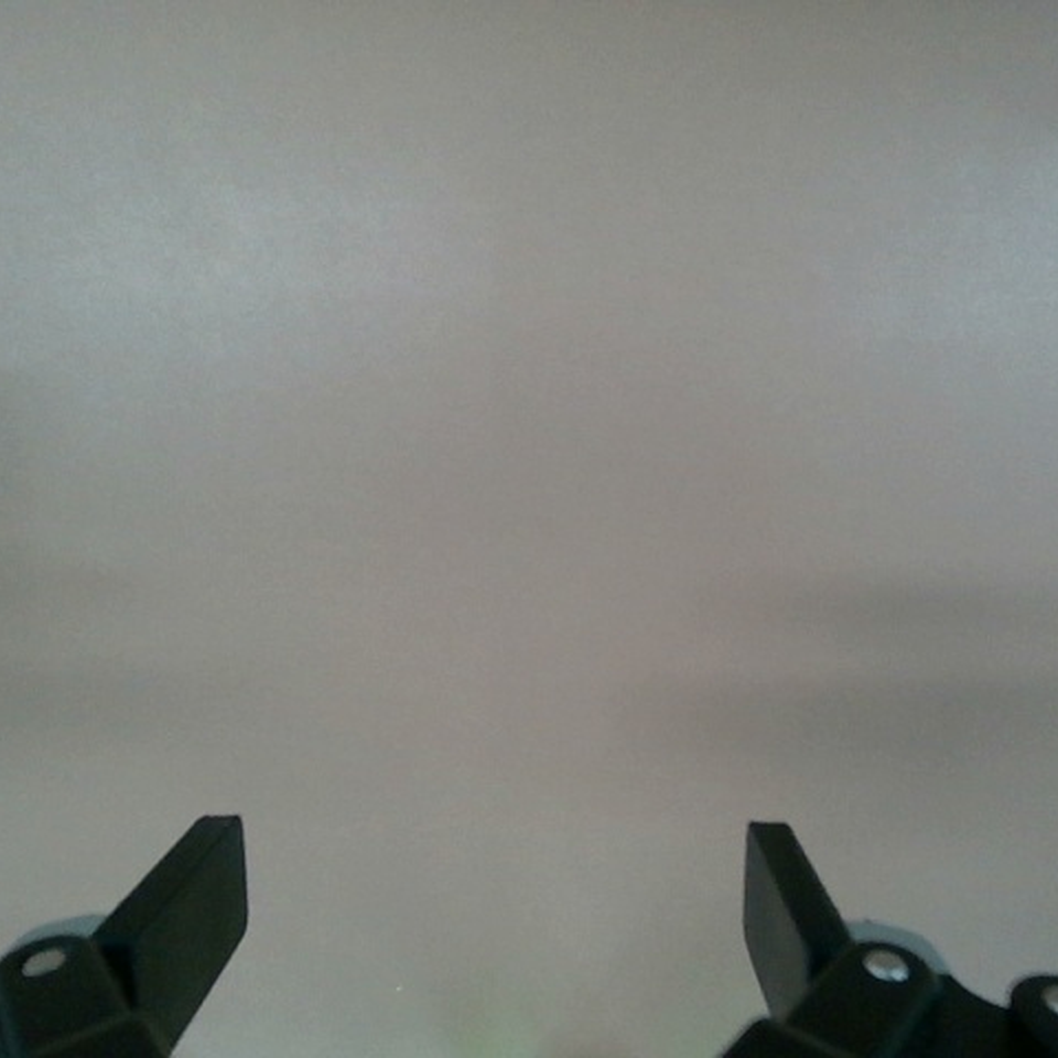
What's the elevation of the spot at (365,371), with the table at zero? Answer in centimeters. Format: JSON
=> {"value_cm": 0.0}
